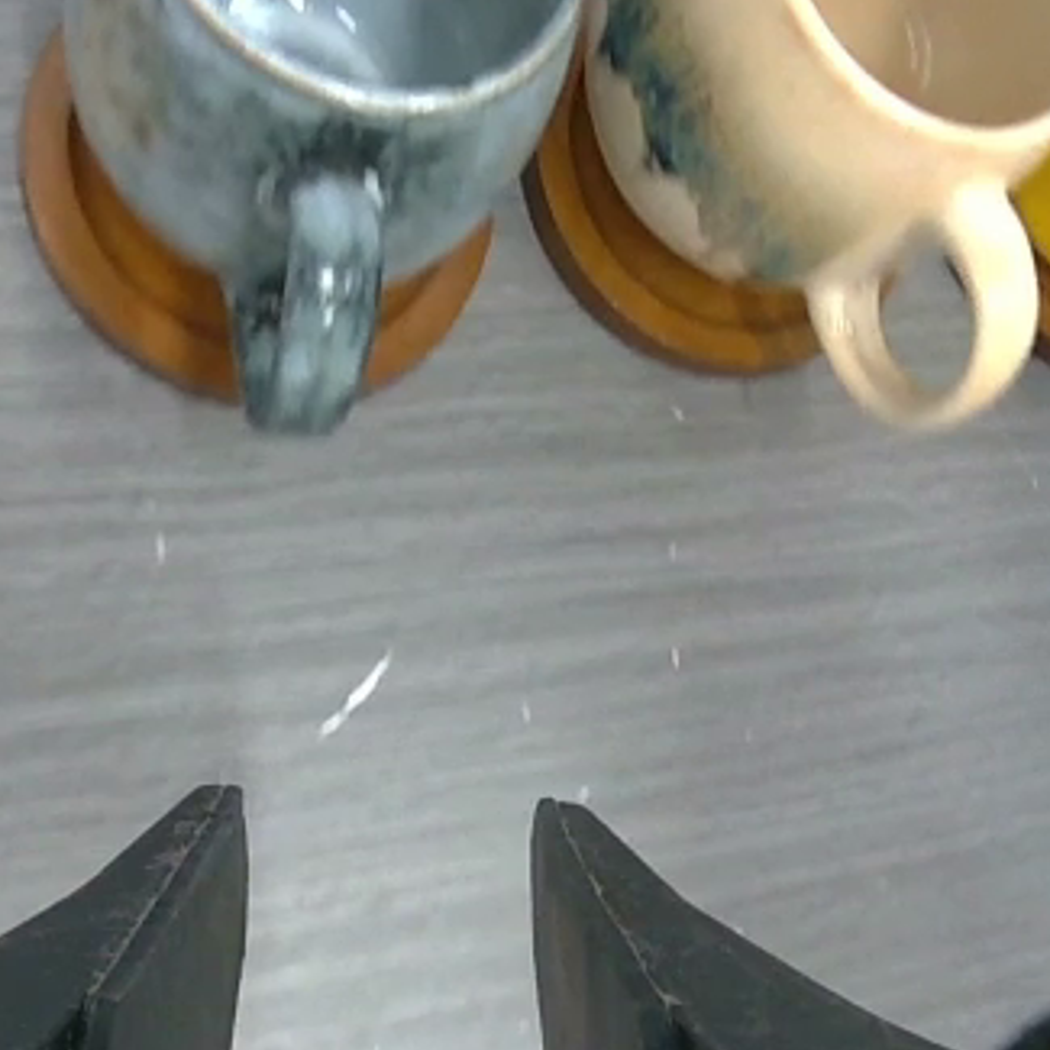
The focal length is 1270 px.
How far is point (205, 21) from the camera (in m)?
0.200
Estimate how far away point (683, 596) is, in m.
0.321
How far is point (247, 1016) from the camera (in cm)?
28.1
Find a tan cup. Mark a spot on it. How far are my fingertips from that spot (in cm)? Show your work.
Where the fingertips would meet: pixel (382, 819), depth ≈ 14.9 cm
Tan cup: pixel (828, 72), depth ≈ 23.3 cm
Ahead = object depth - fingertip depth = 23.3 - 14.9 = 8.4 cm
Right of the fingertips ≈ 8.1 cm
Down from the fingertips ≈ -12.9 cm
Straight-line distance = √(ahead² + right² + down²) = √(8.4² + 8.1² + (-12.9)²) = 17.4 cm
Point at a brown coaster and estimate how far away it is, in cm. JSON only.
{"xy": [159, 311], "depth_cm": 27.9}
